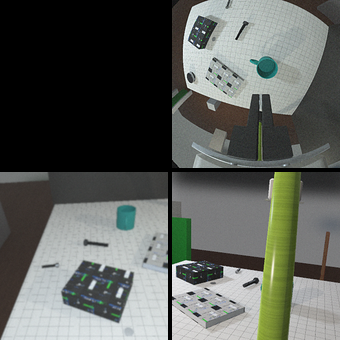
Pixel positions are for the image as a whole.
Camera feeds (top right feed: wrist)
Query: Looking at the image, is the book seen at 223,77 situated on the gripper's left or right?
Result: Left
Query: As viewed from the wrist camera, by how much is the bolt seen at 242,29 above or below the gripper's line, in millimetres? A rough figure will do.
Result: 172 millimeters up
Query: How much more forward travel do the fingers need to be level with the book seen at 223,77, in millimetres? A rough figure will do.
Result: ~250 millimeters
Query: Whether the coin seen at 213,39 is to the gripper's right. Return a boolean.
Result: False
